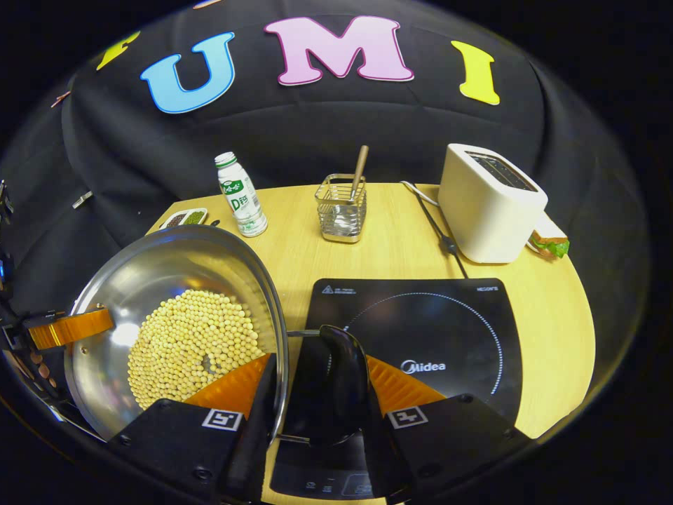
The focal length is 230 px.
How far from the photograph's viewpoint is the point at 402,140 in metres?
0.590

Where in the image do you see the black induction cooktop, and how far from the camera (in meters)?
[444, 322], 0.230 meters

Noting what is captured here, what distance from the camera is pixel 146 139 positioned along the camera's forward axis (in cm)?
45.6

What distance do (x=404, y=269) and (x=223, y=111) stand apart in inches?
27.02

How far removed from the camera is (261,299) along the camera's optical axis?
0.164 m

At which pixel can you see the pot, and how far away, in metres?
(164, 273), 0.191 metres

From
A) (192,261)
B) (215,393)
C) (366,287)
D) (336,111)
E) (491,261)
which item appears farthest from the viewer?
(336,111)

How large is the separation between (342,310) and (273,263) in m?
0.191

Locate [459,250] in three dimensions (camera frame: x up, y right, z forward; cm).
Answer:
(0.5, 23.2, 37.6)

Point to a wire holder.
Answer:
(342,206)

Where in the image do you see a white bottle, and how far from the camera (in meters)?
(240,196), 0.382 meters

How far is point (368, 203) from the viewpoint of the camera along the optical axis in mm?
512

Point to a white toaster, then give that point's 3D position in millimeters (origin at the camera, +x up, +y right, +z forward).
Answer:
(490, 204), at (80, 228, 266)

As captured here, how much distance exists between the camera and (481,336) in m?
0.209

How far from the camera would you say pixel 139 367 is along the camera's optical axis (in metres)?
0.134

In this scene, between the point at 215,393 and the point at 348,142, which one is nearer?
the point at 215,393

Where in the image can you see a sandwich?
(552, 241)

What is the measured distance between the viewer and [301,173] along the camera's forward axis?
684mm

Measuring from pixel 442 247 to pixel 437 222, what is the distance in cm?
8.4

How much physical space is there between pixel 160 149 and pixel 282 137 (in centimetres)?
44.4

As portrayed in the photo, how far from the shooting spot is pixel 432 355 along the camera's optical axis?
0.203 m

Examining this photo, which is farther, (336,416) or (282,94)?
(282,94)

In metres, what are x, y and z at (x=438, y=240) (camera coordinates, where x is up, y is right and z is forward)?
(0.028, 0.199, 0.404)
